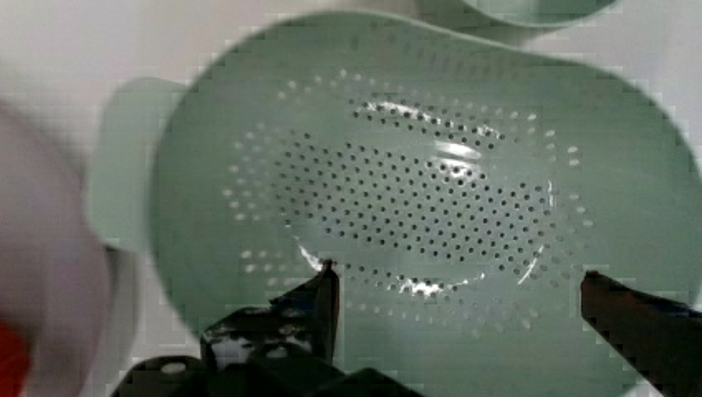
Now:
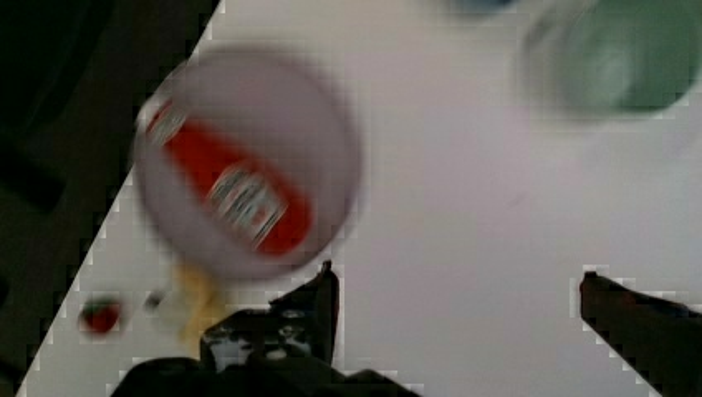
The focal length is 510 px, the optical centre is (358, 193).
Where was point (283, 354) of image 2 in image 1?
on the gripper
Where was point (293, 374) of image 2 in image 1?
on the gripper
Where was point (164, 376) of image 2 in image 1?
on the gripper
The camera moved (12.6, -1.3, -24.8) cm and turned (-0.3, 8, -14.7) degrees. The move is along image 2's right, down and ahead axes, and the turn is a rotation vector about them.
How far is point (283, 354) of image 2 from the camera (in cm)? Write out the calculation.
In image 1: it moves with the camera, so can't triangulate
Depth ≈ 10.1 cm
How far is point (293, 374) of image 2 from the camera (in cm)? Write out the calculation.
In image 1: it moves with the camera, so can't triangulate
Depth ≈ 9.5 cm
